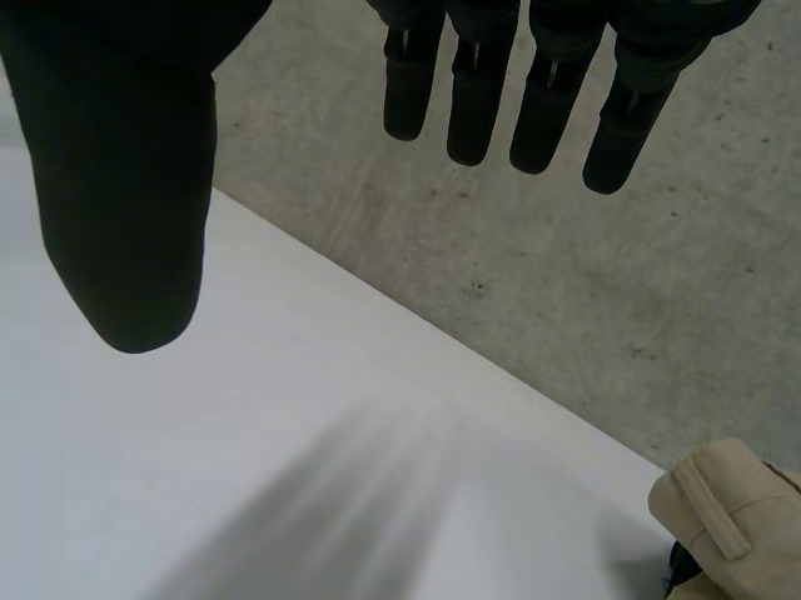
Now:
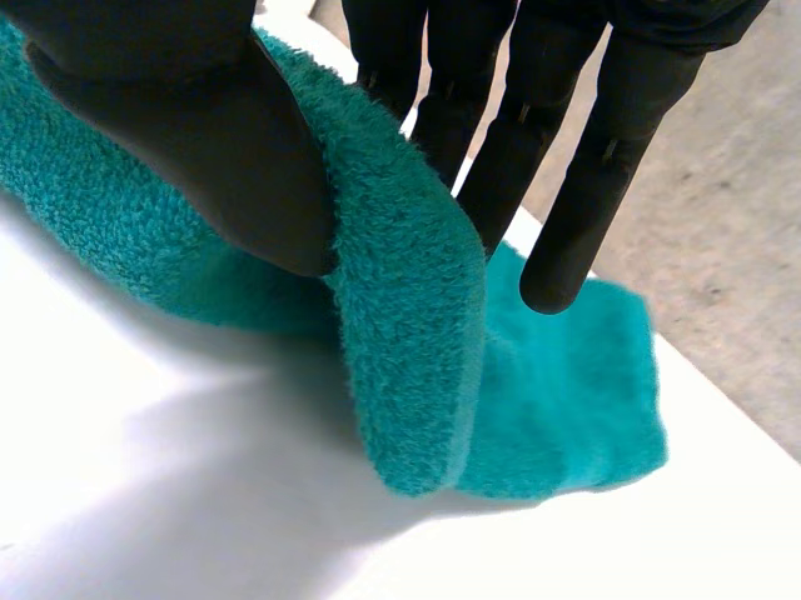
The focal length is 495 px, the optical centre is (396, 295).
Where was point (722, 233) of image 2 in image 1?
[472, 236]
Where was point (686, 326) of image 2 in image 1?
[466, 322]
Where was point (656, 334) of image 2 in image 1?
[446, 334]
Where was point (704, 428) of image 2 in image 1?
[483, 412]
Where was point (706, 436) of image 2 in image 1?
[484, 419]
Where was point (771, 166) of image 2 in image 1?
[491, 175]
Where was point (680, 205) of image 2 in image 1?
[434, 219]
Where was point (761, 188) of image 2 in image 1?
[489, 193]
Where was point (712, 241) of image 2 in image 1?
[467, 245]
